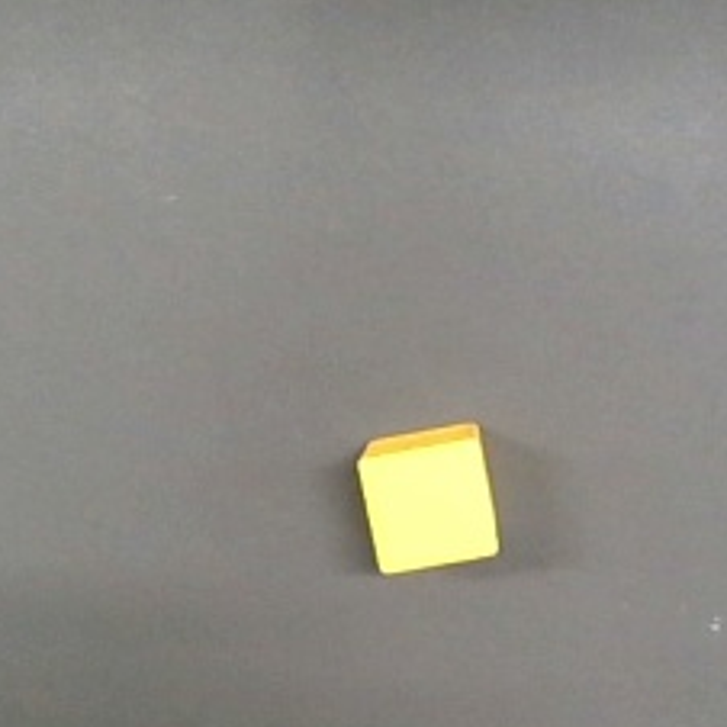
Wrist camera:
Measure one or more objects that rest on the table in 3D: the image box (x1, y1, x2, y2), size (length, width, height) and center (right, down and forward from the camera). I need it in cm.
1. yellow cube: [357, 425, 499, 576], [5.3, 5.1, 5.3], [2.9, 5.5, 53.2] cm

